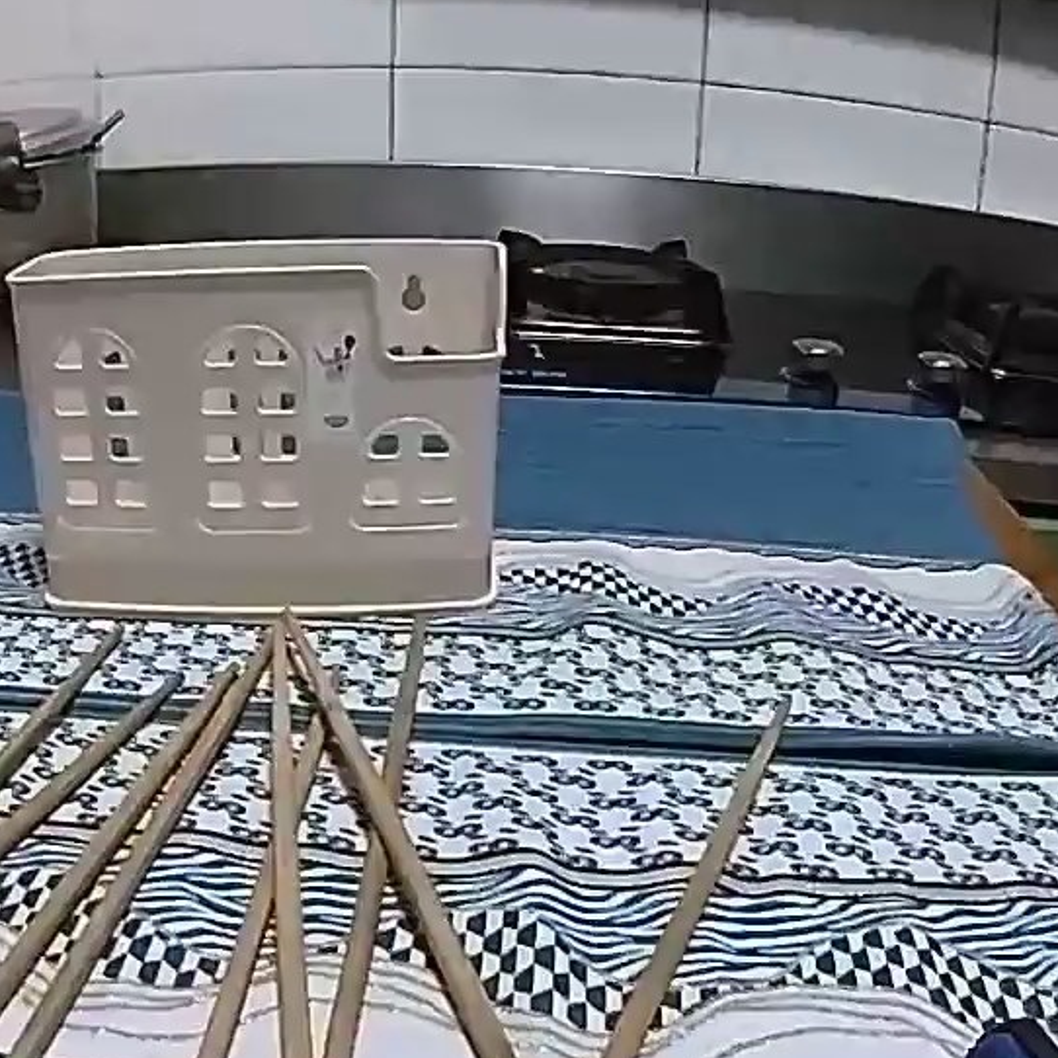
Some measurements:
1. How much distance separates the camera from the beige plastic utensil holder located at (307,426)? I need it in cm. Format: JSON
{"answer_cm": 45.0}
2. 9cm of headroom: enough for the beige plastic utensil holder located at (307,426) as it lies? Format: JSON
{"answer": false}
